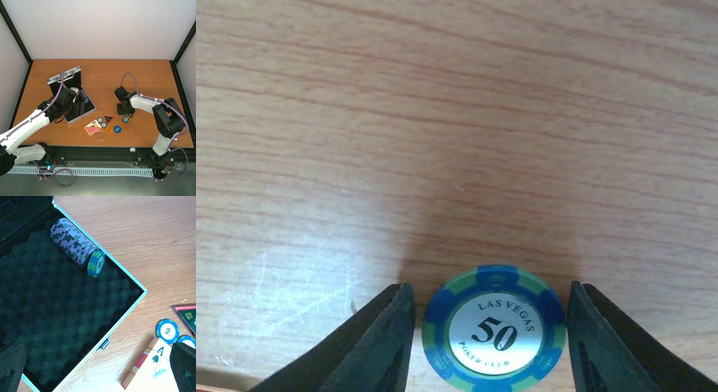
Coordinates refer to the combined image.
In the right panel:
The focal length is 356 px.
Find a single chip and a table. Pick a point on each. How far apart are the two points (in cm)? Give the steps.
Single chip: at (494, 332), depth ~ 9.3 cm
Table: at (486, 96), depth ~ 8.6 cm
Gap across the image ~ 6.0 cm
Depth gap = 9.3 - 8.6 = 0.7 cm
Distance = sqrt(gap across the image**2 + depth gap**2) = sqrt(6.0**2 + 0.7**2) = 6.0 cm
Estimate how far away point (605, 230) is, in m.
0.095
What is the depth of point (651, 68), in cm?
8.6
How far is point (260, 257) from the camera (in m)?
0.093
